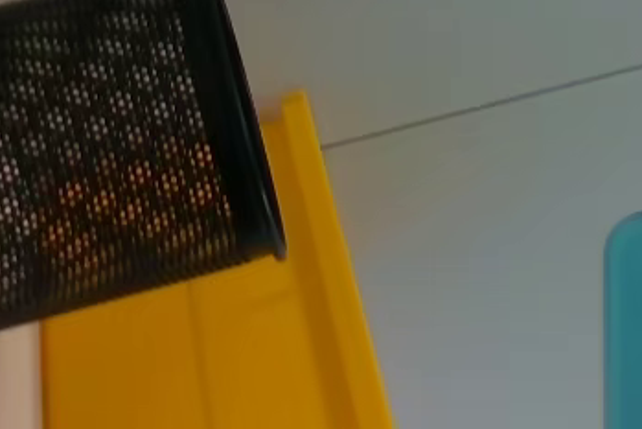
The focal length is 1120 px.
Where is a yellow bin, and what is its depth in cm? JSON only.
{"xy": [217, 418], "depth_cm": 39.2}
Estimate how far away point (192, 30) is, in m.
0.25
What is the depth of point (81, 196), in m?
0.26
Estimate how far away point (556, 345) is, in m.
0.68
